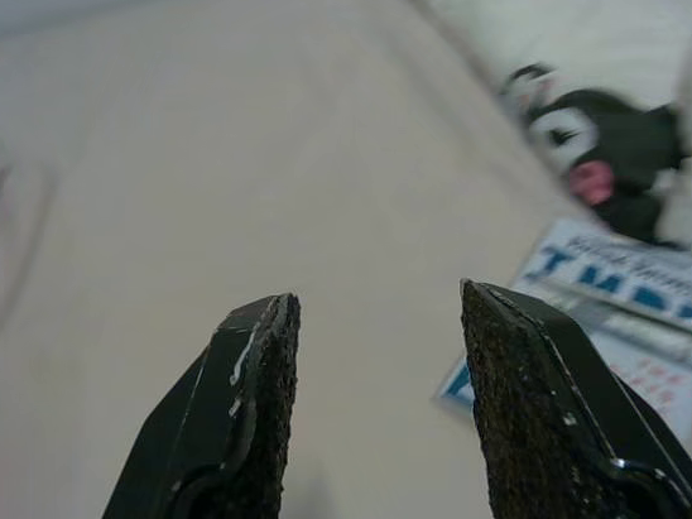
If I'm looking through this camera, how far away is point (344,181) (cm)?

48.8

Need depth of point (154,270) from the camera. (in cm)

43.8

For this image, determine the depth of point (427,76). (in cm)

57.0

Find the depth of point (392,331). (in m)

0.392

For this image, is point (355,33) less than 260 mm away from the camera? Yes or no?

No.

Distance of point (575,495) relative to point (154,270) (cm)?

42.2

